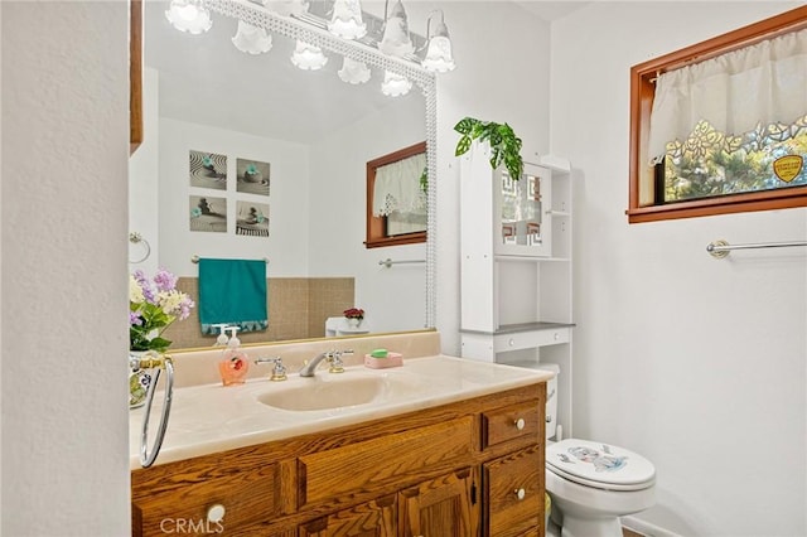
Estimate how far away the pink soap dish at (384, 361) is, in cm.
174.9
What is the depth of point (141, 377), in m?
1.17
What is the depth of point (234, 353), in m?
1.45
